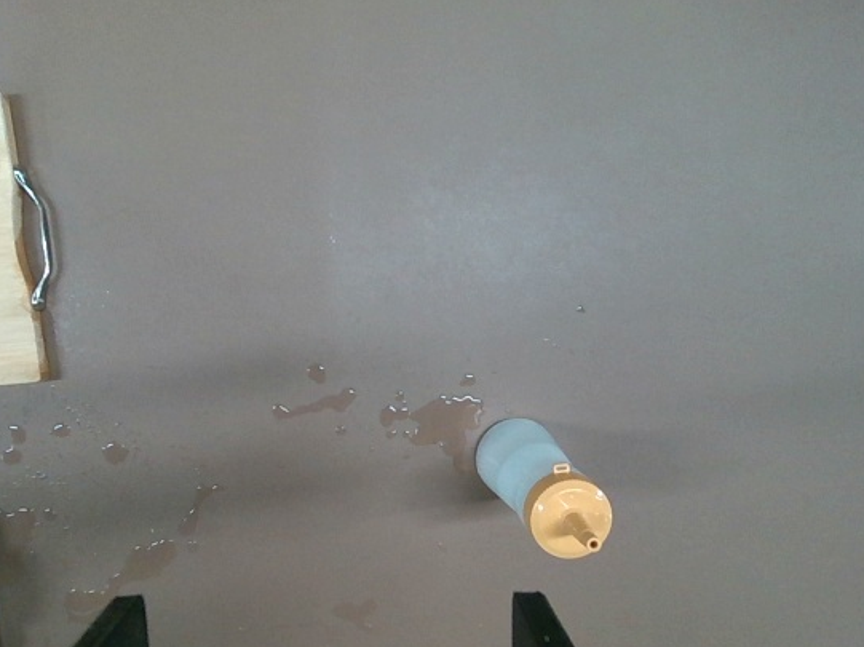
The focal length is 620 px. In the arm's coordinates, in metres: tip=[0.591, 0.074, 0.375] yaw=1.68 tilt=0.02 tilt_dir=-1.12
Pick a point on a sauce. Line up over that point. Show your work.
Sauce: at (540, 488)
Spot straight below the gripper: (364, 391)
Error right in the image ≈ 0.117 m
Error up in the image ≈ -0.044 m
Image right, in the arm's axes = (cos(yaw), sin(yaw)) = (cos(1.68), sin(1.68)) = (-0.109, 0.994)
Image up, in the arm's axes = (-sin(yaw), cos(yaw)) = (-0.994, -0.109)
Move = error right × image right + error up × image up = 0.117 × (-0.109, 0.994) + (-0.044) × (-0.994, -0.109) = (0.031, 0.121) m
Target = tip + move = (0.591, 0.074) + (0.031, 0.121) = (0.622, 0.195) m
Distance to move = √(0.031² + 0.121²) = 0.125 m
Lined up before the move (within 0.02 m)? 0.125 ≥ 0.02, so no
